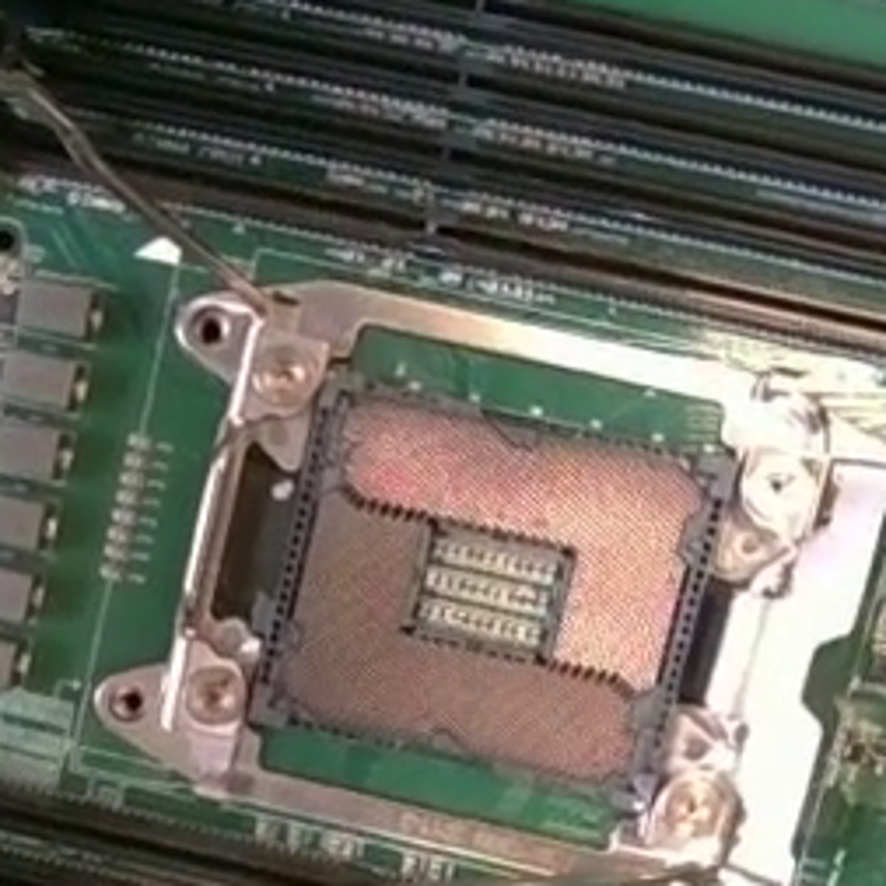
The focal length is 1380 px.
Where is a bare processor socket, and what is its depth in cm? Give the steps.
Location: (474, 590)
Edge pixels: (294, 549), (688, 636)
Apparent size = √((688 - 294)² + (636 - 549)²) = 403 px
Physical size ≈ 5.7 cm
Depth = focal length × physical size / apparent size = 1380 × 5.7 / 403 = 19.5 cm
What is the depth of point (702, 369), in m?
0.196
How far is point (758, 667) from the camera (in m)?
0.191
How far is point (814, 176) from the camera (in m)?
0.188
